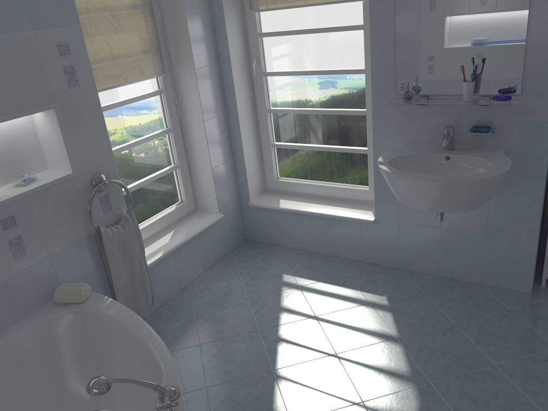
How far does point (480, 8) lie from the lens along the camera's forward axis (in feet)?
7.43

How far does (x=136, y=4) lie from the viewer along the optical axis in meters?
2.75

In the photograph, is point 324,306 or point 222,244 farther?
point 222,244

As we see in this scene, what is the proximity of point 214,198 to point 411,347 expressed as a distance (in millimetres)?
1652

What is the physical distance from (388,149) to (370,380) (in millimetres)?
1300

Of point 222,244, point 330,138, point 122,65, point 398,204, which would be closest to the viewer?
point 122,65

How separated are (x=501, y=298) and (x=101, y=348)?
2.14 meters

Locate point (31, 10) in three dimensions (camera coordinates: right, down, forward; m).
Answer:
(-1.06, -0.85, 2.07)

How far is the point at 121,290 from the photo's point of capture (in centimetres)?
261

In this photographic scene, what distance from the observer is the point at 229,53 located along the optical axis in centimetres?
311

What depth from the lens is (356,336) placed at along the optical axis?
99.0 inches

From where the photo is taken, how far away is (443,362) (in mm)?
2272

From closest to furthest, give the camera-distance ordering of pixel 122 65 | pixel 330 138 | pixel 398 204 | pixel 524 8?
1. pixel 524 8
2. pixel 122 65
3. pixel 398 204
4. pixel 330 138

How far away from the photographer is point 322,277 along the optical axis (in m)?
3.08

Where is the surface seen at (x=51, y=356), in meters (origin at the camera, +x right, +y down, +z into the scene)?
(-1.02, 0.69, 2.18)

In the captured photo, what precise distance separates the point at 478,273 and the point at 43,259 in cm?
237

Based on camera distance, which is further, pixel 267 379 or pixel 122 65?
pixel 122 65

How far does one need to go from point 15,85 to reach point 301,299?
73.7 inches

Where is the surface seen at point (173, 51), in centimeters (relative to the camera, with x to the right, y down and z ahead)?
(-64, -98, 302)

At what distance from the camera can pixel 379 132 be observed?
278 centimetres

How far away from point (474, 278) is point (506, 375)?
0.76 meters

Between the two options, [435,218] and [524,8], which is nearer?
[524,8]

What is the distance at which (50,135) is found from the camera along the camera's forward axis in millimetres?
2306
